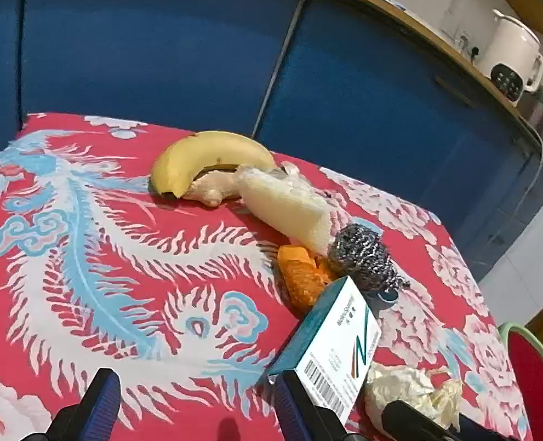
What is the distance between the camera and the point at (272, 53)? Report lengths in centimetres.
47.3
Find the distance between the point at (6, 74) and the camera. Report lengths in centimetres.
33.8
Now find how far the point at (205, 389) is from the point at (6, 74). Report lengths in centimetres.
48.4
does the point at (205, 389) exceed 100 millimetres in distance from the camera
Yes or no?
yes
